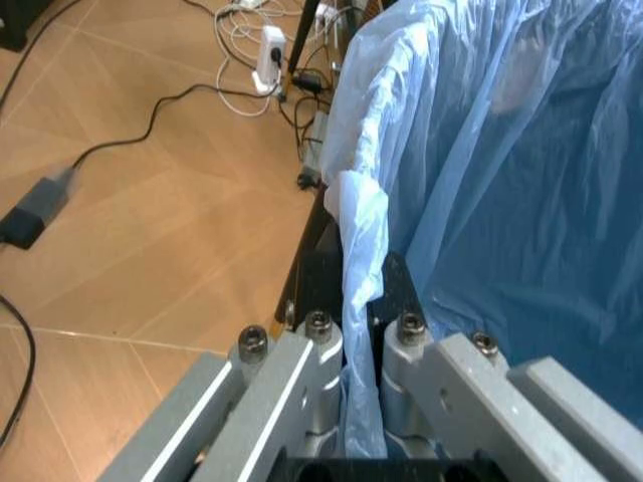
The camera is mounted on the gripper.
Query: Under 100 centimeters from the camera, pixel (100, 299)? (Y/N)
Result: Y
Query: Camera-to-pixel (352, 100) range (cm)? Roughly is fine. Just the number.
Result: 13
Query: What's the range from the camera to pixel (137, 369) (cm)? Roughly is fine. Just the number.
Result: 61
Query: Depth reading at pixel (208, 299) (cm)? Roughly is fine. Just the number.
Result: 73
